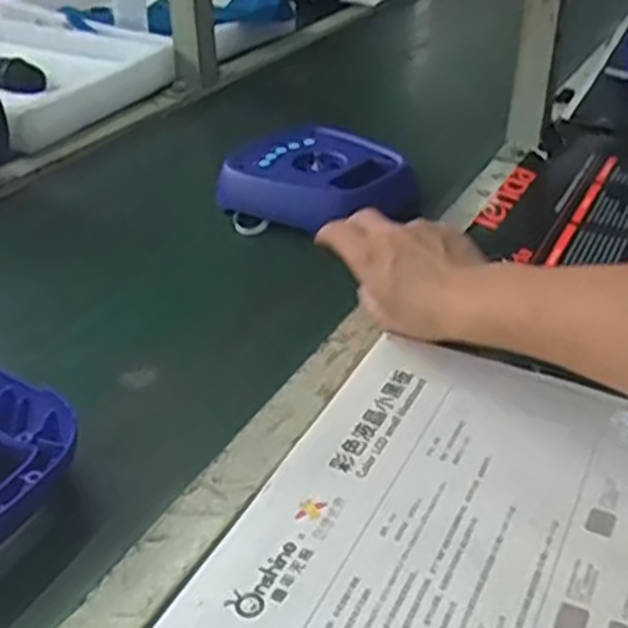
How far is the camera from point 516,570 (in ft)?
1.435

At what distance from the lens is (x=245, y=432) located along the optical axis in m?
0.535

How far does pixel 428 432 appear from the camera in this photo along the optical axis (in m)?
0.533

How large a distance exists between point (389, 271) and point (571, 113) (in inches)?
22.97

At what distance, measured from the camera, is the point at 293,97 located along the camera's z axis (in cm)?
123.8

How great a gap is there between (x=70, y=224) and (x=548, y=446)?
1.686 ft

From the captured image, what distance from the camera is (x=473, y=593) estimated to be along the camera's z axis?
0.426 meters

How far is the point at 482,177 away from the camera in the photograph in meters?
0.877

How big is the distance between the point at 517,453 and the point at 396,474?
7.7cm

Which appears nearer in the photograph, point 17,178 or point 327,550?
point 327,550

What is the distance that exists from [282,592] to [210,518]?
69 millimetres

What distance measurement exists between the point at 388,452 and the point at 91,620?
0.198m

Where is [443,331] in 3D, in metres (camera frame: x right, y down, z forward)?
(0.087, 0.012, 0.557)

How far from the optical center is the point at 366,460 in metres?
0.513

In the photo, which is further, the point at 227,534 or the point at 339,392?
the point at 339,392

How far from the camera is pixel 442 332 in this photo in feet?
1.837

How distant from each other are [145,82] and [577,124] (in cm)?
54.2

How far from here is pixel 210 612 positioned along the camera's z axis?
1.369 ft

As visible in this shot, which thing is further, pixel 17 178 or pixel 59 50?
pixel 59 50

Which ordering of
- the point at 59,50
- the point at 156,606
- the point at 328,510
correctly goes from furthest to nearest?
the point at 59,50 → the point at 328,510 → the point at 156,606

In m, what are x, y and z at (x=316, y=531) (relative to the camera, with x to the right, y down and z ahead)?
(0.001, 0.120, 0.462)

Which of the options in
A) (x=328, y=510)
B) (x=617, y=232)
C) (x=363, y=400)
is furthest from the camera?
(x=617, y=232)

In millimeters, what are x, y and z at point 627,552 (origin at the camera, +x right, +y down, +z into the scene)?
(169, 129, 445)
